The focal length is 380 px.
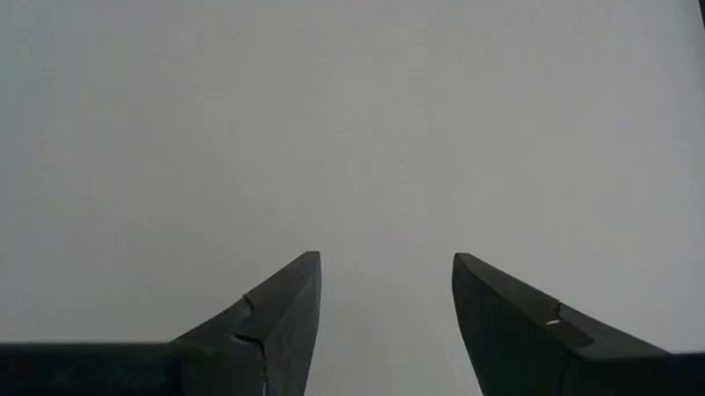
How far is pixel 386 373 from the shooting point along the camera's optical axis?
0.188 metres

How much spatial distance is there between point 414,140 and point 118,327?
0.182m

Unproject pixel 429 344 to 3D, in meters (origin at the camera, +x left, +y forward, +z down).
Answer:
(-0.040, 0.195, 0.076)

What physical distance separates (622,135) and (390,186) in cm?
17.2

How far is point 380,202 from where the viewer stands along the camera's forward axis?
0.212m

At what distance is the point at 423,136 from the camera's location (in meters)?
0.229

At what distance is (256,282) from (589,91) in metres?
0.254

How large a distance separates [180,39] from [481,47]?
0.192 meters

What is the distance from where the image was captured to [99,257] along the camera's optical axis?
18.1 centimetres

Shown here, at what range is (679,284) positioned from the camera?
9.08 inches

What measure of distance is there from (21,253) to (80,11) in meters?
0.138

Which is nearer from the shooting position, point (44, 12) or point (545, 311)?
point (545, 311)

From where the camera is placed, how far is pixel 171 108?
0.207 m

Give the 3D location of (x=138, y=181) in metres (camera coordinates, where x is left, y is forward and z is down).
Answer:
(0.110, 0.194, -0.009)

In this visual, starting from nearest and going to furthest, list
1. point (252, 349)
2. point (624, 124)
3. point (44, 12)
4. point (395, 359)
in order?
point (252, 349), point (395, 359), point (44, 12), point (624, 124)

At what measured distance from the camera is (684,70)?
282 mm

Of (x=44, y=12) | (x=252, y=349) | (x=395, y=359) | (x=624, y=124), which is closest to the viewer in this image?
(x=252, y=349)

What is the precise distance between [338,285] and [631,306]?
0.176 m

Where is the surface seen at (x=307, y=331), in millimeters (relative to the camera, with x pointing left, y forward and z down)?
(10, 85, 30)

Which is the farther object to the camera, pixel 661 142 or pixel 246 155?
pixel 661 142

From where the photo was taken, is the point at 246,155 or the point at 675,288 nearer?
the point at 246,155

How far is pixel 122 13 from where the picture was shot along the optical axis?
21.8cm

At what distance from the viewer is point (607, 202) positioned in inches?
9.39
